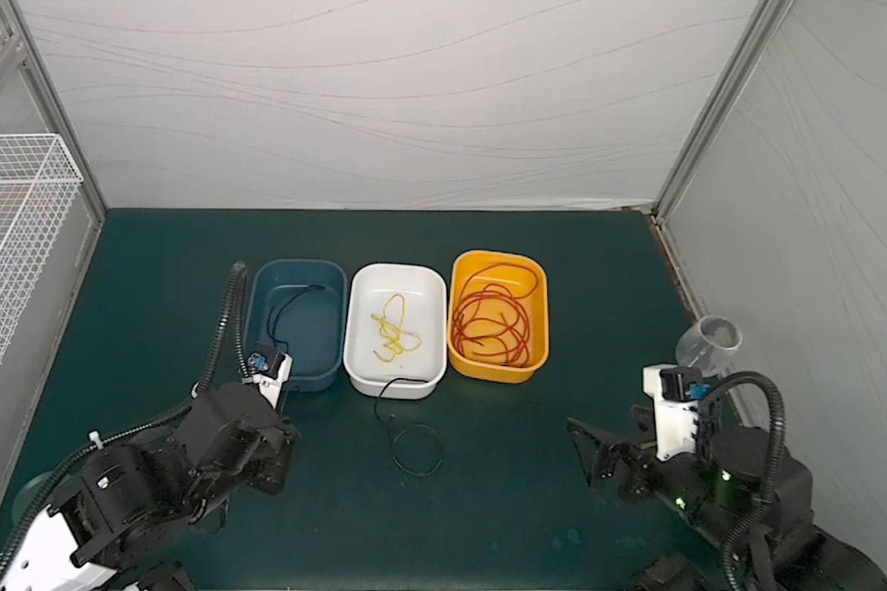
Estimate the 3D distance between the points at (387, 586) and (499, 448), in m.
0.261
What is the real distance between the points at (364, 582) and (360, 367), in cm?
32.7
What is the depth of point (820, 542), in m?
0.501
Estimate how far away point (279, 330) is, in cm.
105.2
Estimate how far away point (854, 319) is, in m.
0.796
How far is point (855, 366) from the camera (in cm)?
79.0
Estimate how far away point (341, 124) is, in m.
1.111
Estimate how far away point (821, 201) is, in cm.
85.9
